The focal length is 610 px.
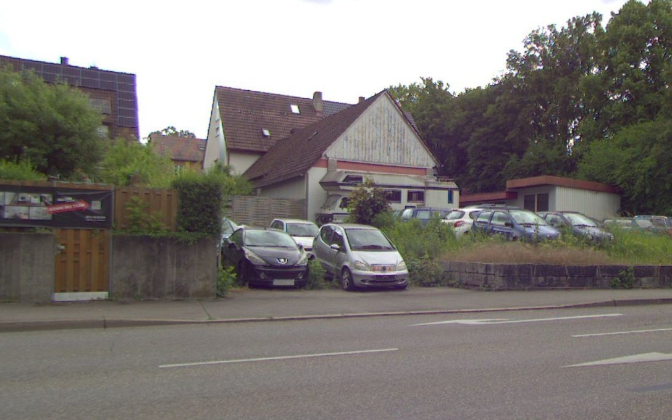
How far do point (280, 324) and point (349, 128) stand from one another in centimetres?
2346

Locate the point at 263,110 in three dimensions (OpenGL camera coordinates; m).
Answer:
(-5.79, 7.88, -52.03)

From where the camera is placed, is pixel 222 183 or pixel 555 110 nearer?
pixel 222 183

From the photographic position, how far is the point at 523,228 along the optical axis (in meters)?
17.6

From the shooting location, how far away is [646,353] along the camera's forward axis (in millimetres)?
7203

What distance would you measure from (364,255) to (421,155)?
19.1m

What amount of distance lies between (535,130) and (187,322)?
5038cm

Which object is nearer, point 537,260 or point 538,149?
point 537,260

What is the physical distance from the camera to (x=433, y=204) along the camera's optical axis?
25414mm

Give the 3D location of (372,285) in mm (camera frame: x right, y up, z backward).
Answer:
(939, -1835, -15378)

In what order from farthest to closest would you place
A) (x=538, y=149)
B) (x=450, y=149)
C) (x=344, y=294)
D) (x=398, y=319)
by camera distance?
(x=450, y=149) > (x=538, y=149) > (x=344, y=294) > (x=398, y=319)

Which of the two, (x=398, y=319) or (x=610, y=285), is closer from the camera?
(x=398, y=319)

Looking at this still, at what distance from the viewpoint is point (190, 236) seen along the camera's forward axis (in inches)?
512

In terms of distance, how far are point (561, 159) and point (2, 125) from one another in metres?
39.3

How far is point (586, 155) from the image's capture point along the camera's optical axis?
43.9m

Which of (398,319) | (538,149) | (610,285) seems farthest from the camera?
(538,149)

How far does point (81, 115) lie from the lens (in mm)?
21671

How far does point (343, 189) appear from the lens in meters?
28.9

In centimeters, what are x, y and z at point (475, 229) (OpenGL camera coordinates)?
(438, -58, -1853)

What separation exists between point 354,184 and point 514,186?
17.3 m

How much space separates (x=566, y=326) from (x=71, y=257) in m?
9.23

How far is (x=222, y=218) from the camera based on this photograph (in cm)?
1348

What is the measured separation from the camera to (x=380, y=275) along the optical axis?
51.0 feet
